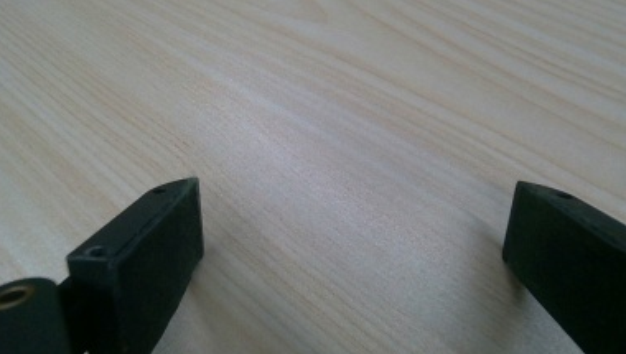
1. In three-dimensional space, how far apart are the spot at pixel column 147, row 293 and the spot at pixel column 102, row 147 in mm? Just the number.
74
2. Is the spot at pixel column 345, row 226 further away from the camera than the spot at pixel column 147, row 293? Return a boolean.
true
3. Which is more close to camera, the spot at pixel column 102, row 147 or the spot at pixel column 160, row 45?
spot at pixel column 102, row 147
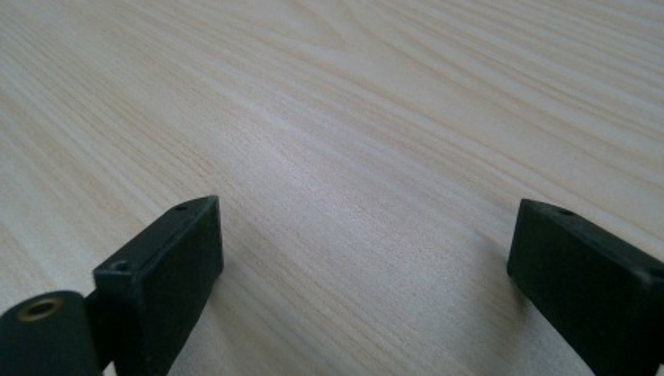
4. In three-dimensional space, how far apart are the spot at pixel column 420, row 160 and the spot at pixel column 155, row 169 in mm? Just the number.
91
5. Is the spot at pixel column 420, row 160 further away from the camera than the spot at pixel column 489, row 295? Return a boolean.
true
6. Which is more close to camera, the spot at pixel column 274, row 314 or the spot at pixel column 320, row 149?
spot at pixel column 274, row 314
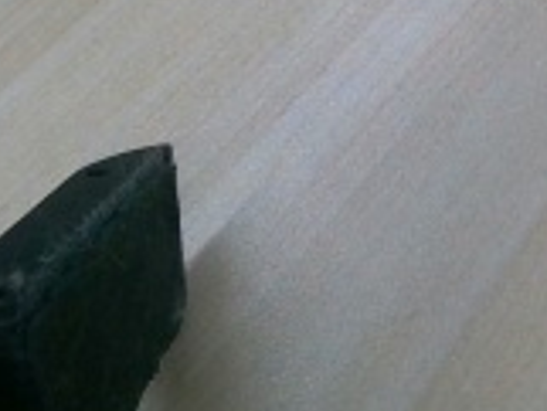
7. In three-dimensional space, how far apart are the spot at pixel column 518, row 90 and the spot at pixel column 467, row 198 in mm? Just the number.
21
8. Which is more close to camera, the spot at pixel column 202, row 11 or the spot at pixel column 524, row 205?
spot at pixel column 524, row 205
